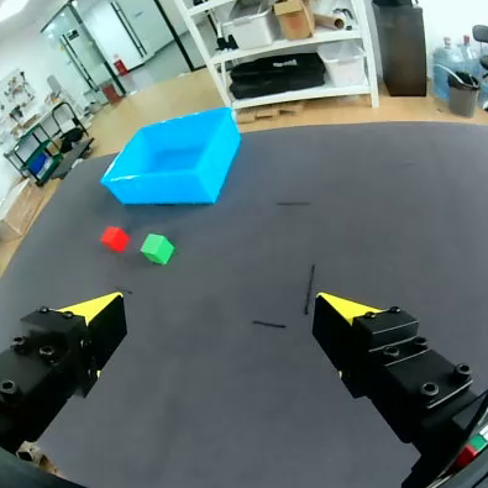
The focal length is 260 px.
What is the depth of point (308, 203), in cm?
33.8
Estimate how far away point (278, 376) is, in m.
0.212
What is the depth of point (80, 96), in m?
3.884
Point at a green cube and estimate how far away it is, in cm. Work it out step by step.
Position in the image: (157, 246)
Edge pixels: (143, 241), (172, 256)
Apparent size = √((172 − 143)² + (256 − 241)²) = 33 px
Actual size ≈ 4.6 cm
Distance = focal length × actual size ÷ apparent size = 260 × 4.6 ÷ 33 = 36.2 cm
